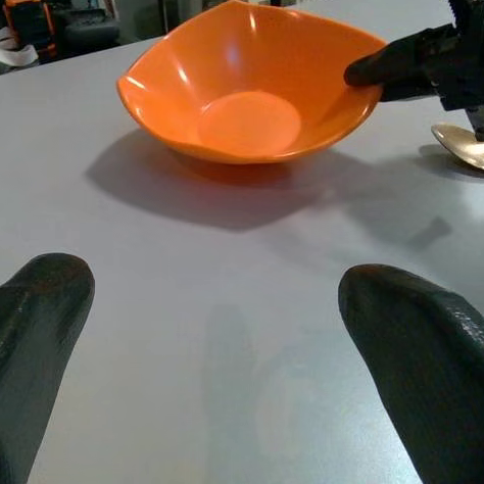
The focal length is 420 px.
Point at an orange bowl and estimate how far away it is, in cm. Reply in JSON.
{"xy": [250, 86], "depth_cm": 37.4}
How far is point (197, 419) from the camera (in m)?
0.176
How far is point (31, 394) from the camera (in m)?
0.071
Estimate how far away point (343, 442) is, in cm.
16.2
